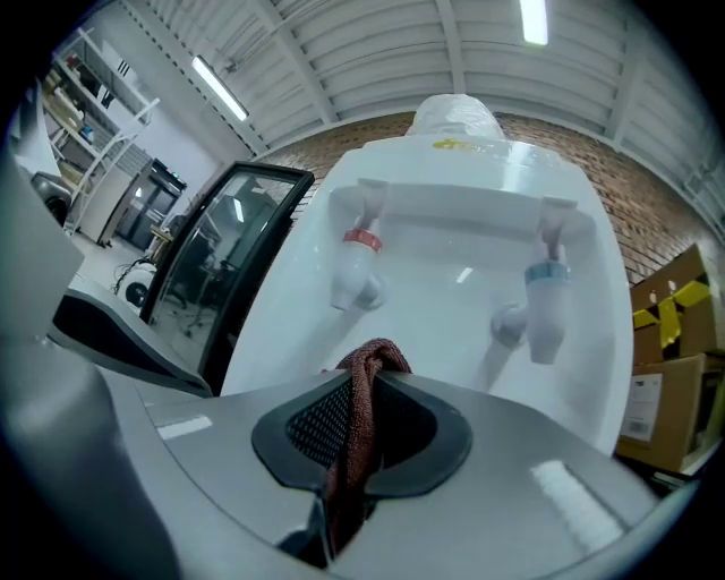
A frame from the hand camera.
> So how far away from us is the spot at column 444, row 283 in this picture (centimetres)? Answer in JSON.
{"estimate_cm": 12.2}
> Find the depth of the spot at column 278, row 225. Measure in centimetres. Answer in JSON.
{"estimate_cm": 44.8}
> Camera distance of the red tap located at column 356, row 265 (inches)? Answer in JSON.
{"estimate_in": 3.7}
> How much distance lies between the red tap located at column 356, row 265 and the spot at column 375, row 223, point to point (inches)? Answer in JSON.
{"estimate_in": 1.2}
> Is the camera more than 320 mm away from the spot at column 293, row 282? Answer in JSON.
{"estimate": false}
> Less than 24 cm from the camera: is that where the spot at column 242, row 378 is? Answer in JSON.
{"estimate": true}
